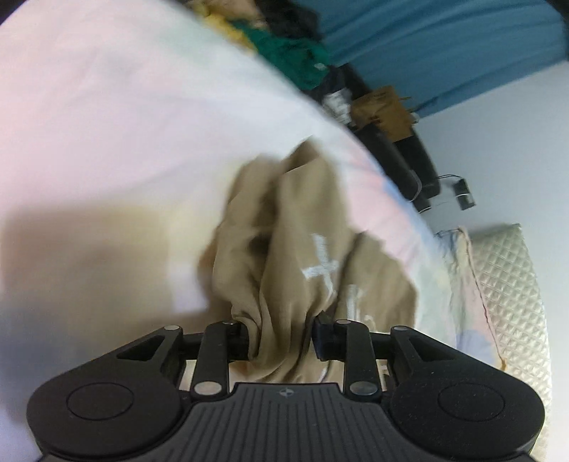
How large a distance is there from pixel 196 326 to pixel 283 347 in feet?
0.17

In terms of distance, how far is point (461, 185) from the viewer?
1312 millimetres

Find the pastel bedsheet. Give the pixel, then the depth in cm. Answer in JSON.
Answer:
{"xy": [125, 124], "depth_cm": 13.9}

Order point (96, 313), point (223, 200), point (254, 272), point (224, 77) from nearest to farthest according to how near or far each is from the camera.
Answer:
point (96, 313)
point (254, 272)
point (223, 200)
point (224, 77)

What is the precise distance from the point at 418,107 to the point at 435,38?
0.59 metres

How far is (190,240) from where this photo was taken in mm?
157

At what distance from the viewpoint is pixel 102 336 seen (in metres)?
0.10

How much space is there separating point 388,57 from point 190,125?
1.61 meters

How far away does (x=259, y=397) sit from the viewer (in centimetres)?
5.9

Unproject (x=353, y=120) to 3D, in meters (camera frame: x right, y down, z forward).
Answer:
(0.375, -0.691, 1.340)

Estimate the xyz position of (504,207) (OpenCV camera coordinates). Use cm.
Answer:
(119.9, -20.7, 109.4)

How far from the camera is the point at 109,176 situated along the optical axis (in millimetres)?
124

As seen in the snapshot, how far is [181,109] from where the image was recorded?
0.18 metres

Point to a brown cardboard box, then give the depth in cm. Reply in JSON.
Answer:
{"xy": [384, 110], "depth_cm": 128.9}

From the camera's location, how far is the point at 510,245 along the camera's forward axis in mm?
950

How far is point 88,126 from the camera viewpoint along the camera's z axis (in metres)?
0.12

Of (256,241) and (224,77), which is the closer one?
(256,241)

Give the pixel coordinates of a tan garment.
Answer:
(302,256)

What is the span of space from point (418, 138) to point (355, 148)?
1.33 metres

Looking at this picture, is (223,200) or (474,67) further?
(474,67)
